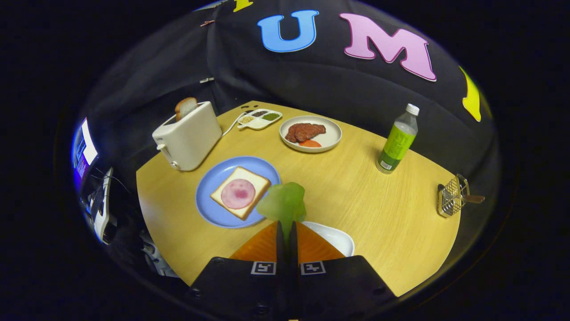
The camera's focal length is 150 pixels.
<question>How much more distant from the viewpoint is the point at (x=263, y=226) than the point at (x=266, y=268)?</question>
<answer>19.7 cm</answer>
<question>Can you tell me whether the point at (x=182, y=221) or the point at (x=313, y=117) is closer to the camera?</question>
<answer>the point at (x=182, y=221)</answer>
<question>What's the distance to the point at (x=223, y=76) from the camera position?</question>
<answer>77.6 cm</answer>
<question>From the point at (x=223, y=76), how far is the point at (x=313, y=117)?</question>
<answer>81.7 cm</answer>
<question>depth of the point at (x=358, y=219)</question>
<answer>25.5 cm</answer>
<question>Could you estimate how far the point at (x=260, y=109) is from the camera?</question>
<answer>63.0 cm</answer>
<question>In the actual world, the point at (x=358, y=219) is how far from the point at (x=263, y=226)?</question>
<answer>19.2 cm</answer>
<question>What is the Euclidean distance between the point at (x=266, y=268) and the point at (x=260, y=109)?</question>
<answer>69.1 cm</answer>
